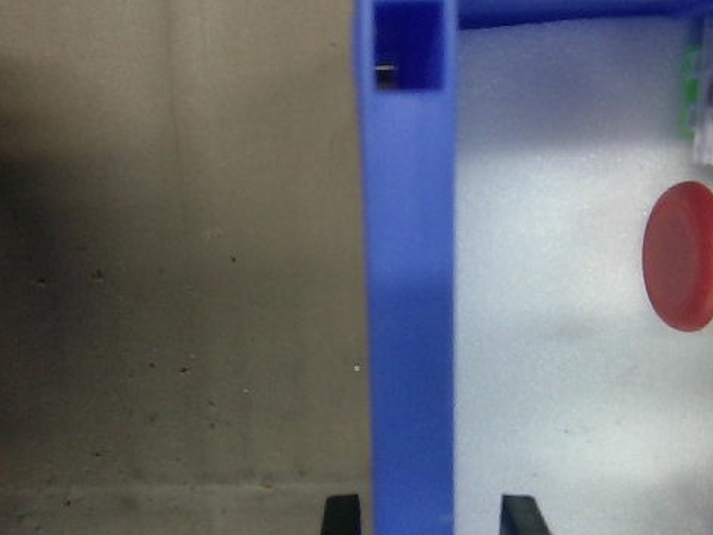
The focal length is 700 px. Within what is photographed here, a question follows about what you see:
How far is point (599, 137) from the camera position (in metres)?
0.201

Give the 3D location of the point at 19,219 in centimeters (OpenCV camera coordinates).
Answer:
(-10.6, -1.5, 22.5)

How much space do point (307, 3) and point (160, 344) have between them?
0.117 meters

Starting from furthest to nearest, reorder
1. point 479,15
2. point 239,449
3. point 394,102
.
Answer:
1. point 239,449
2. point 479,15
3. point 394,102

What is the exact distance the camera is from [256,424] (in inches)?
9.45

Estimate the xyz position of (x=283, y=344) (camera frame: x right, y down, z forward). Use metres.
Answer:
(-0.024, 0.025, 0.234)

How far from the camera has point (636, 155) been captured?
20.2 centimetres

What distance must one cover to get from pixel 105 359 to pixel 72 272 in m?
0.031

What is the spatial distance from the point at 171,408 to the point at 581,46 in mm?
172

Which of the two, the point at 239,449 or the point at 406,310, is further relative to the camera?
the point at 239,449

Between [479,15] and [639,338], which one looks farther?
[639,338]

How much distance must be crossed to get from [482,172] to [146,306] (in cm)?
11.5

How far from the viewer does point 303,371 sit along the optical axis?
236 millimetres

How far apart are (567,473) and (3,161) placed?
204 millimetres

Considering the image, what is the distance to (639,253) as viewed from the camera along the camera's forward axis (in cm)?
20.8

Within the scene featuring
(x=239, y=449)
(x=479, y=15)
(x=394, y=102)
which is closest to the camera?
(x=394, y=102)

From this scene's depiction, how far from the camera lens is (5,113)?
0.218m

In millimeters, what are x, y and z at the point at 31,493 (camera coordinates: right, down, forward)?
(-113, 78, 246)

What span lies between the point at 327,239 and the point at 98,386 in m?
0.092

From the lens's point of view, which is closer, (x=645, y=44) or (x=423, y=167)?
(x=423, y=167)

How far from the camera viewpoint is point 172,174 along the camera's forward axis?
222mm

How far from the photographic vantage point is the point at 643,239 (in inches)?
8.02

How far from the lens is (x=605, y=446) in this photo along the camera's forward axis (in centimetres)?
22.4
